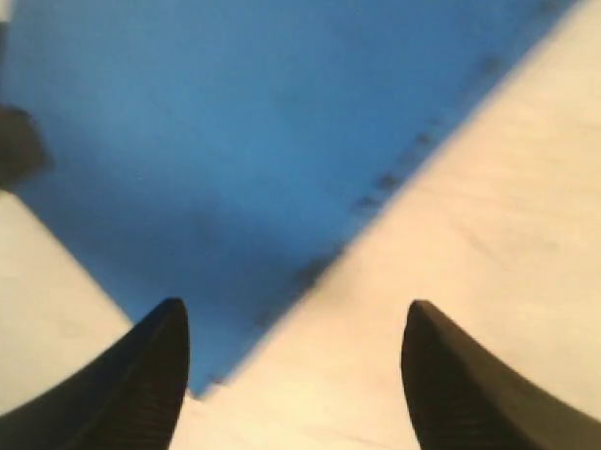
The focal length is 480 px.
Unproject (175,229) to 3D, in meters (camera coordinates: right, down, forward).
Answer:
(-0.047, 0.002, 0.183)

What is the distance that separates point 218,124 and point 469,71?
80 millimetres

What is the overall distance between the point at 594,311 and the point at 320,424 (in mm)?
99

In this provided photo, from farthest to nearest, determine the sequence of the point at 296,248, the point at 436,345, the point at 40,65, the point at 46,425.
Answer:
1. the point at 40,65
2. the point at 296,248
3. the point at 436,345
4. the point at 46,425

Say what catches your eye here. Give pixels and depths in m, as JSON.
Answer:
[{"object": "binder", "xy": [182, 138], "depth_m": 0.165}]

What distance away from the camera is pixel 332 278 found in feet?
0.485

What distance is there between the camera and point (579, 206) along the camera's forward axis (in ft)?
0.341

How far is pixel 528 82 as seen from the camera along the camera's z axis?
10.2 cm

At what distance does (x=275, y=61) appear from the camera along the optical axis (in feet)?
0.442

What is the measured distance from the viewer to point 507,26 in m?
0.101

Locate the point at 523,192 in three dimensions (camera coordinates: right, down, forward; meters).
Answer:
(0.050, -0.007, 0.109)

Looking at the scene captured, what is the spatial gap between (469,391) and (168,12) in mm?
137

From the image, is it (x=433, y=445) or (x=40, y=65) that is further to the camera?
(x=40, y=65)

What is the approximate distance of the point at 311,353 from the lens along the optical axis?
0.163m

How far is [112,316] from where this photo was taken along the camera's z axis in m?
0.227

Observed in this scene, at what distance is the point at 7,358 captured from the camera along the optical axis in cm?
31.6

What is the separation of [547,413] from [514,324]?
51 millimetres
